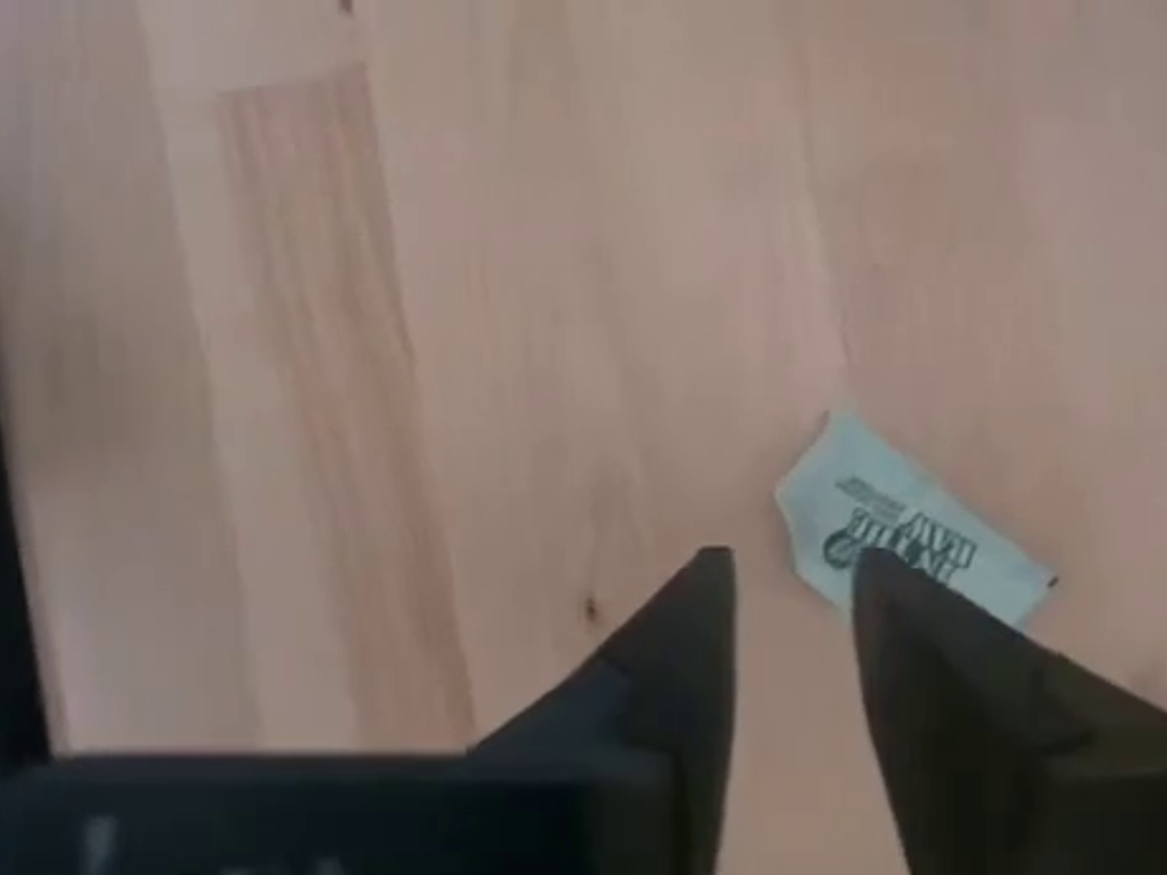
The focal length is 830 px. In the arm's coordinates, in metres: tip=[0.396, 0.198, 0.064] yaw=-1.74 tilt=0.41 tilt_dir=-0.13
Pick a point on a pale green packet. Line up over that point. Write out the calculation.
Pale green packet: at (858, 495)
Where the gripper would land: (759, 556)
Error right in the picture ≈ 0.022 m
Error up in the picture ≈ 0.014 m
Picture right, in the arm's axes = (cos(yaw), sin(yaw)) = (cos(-1.74), sin(-1.74)) = (-0.168, -0.986)
Picture up, in the arm's axes = (-sin(yaw), cos(yaw)) = (0.986, -0.168)
Move = error right × picture right + error up × picture up = 0.022 × (-0.168, -0.986) + 0.014 × (0.986, -0.168) = (0.010, -0.024) m
New position = tip + move = (0.396, 0.198) + (0.010, -0.024) = (0.406, 0.174) m
Distance to move = √(0.010² + (-0.024)²) = 0.026 m
Lined up before moving (within 0.02 m)? 0.026 ≥ 0.02, so no
